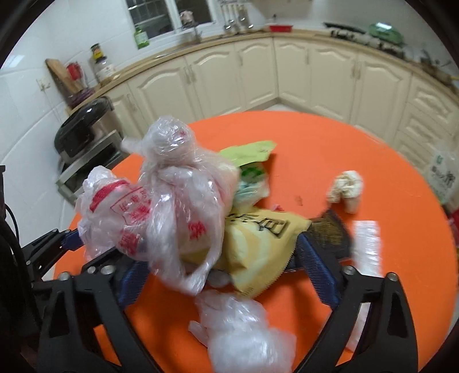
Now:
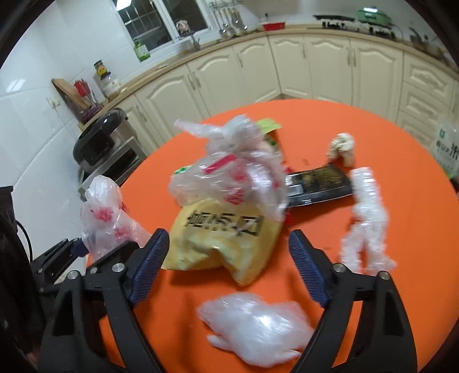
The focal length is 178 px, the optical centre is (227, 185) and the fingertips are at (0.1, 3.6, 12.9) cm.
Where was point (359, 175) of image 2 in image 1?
[363, 232]
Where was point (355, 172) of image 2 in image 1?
[358, 225]
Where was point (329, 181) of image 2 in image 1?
[329, 241]
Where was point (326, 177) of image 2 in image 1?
[327, 235]
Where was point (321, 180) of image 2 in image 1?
[320, 239]
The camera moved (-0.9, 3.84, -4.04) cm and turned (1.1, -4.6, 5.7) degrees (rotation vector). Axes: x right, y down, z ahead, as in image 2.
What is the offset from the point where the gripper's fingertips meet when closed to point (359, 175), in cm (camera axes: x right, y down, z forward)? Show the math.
Same point in image 1: (363, 232)
Lens distortion: too large to triangulate
Depth by eye ≈ 13.9 cm
Right of the camera ≈ 13.0 cm
Down from the camera ≈ -0.9 cm
From the fingertips = (right, down, depth) − fingertips = (13.0, -0.9, 13.9) − (0.1, 3.6, 12.9) = (12.9, -4.5, 1.0) cm
Is that point where the fingertips would close? no
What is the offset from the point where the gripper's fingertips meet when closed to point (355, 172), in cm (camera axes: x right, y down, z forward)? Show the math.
Same point in image 1: (358, 225)
Lens distortion: too large to triangulate
Depth by eye ≈ 14.4 cm
Right of the camera ≈ 12.8 cm
Down from the camera ≈ -1.3 cm
From the fingertips = (right, down, depth) − fingertips = (12.8, -1.3, 14.4) − (0.1, 3.6, 12.9) = (12.7, -4.9, 1.5) cm
Is that point where the fingertips would close? no
